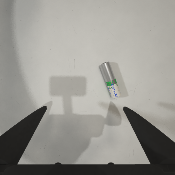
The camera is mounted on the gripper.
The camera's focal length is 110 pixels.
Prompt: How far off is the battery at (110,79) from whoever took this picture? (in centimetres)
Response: about 20.0 cm

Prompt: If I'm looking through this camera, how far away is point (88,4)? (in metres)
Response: about 0.195 m

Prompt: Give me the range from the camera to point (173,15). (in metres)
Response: about 0.200 m

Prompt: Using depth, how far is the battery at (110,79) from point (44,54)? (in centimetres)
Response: about 12.8 cm

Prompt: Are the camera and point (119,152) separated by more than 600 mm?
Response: no

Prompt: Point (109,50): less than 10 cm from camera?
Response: no

